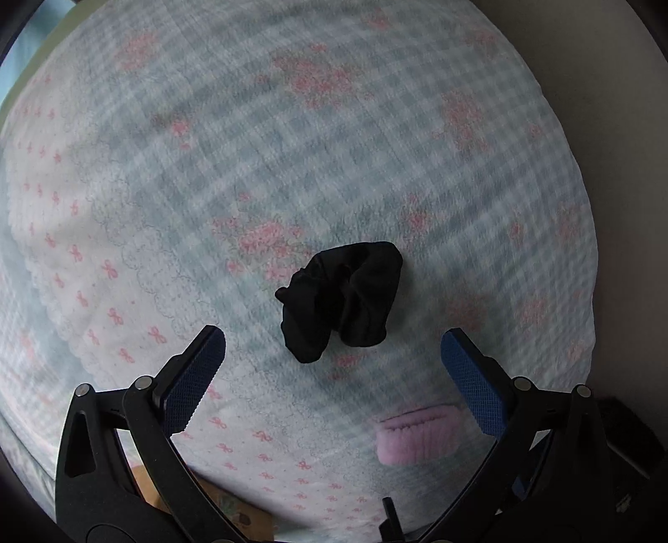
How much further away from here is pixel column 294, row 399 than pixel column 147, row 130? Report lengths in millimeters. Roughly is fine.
by 51 millimetres
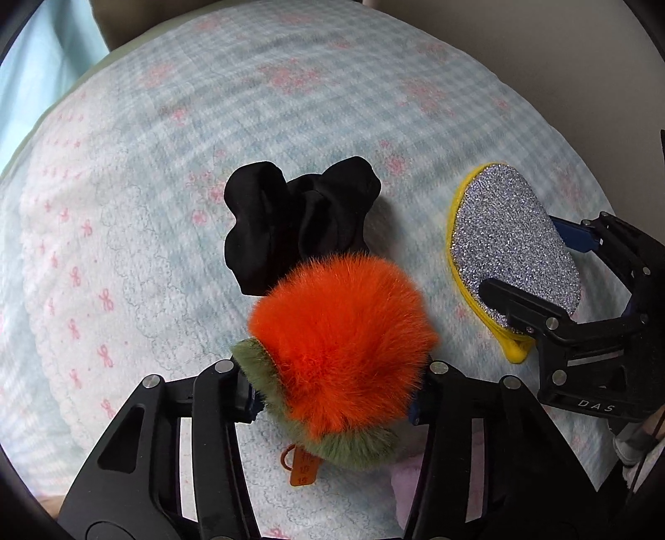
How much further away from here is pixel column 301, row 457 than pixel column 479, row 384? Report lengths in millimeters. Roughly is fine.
by 22 millimetres
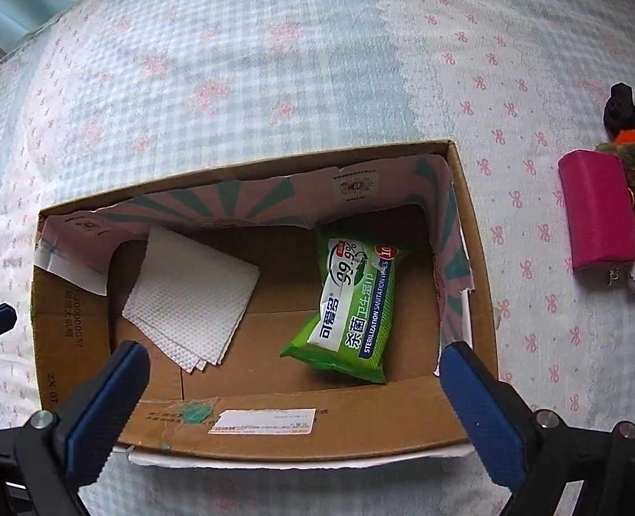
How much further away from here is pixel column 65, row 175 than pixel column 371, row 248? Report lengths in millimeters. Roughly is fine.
by 100 millimetres
